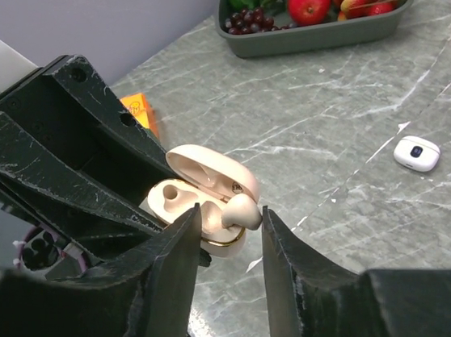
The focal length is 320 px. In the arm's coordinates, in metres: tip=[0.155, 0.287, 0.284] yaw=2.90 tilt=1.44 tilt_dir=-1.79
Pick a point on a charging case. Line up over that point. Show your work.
Charging case: at (214, 178)
Where the gripper would land: (229, 216)
Error right in the image ≈ -0.008 m
Error up in the image ≈ 0.021 m
Image right, in the arm's axes = (cos(yaw), sin(yaw)) = (cos(2.90), sin(2.90)) = (-0.971, 0.239)
Image up, in the arm's axes = (-sin(yaw), cos(yaw)) = (-0.239, -0.971)
Move = error right * image right + error up * image up = -0.008 * (-0.971, 0.239) + 0.021 * (-0.239, -0.971) = (0.003, -0.022) m
Goal = tip + move = (0.155, 0.287) + (0.003, -0.022) = (0.158, 0.265) m
Distance to move = sqrt(0.003^2 + (-0.022)^2) = 0.022 m
Lined up before moving (within 0.02 m)? 0.022 >= 0.02, so no
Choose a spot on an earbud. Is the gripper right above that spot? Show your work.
Earbud: at (241, 211)
Where the gripper would land: (229, 216)
Error right in the image ≈ 0.006 m
Error up in the image ≈ -0.001 m
Image right, in the arm's axes = (cos(yaw), sin(yaw)) = (cos(2.90), sin(2.90)) = (-0.971, 0.239)
Image up, in the arm's axes = (-sin(yaw), cos(yaw)) = (-0.239, -0.971)
Move = error right * image right + error up * image up = 0.006 * (-0.971, 0.239) + (-0.001) * (-0.239, -0.971) = (-0.006, 0.002) m
Goal = tip + move = (0.155, 0.287) + (-0.006, 0.002) = (0.149, 0.289) m
Distance to move = sqrt((-0.006)^2 + 0.002^2) = 0.006 m
Lined up (within 0.02 m)? 0.006 < 0.02, so yes
